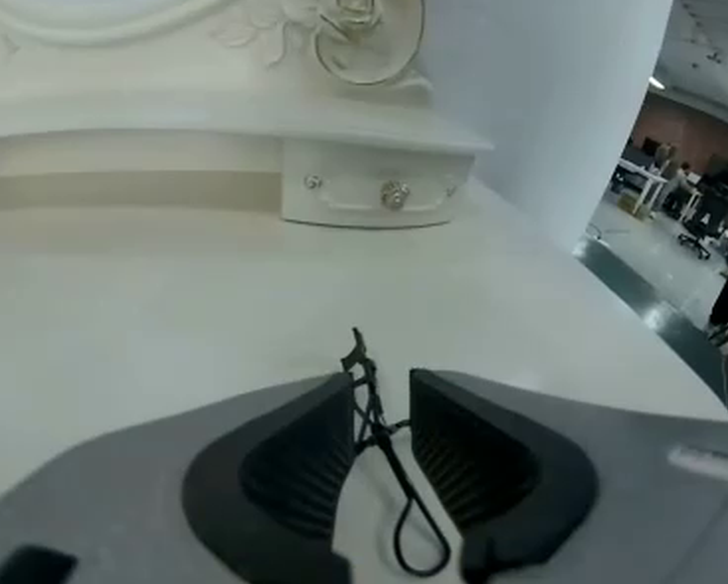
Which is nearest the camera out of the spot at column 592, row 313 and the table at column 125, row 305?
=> table at column 125, row 305
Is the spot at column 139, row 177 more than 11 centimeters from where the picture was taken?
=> yes
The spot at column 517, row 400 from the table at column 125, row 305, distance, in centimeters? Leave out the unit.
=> 21.6
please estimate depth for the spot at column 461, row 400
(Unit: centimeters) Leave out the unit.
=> 7.5
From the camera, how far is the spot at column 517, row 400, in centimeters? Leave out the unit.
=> 7.0
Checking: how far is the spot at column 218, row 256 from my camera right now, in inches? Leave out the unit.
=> 8.5
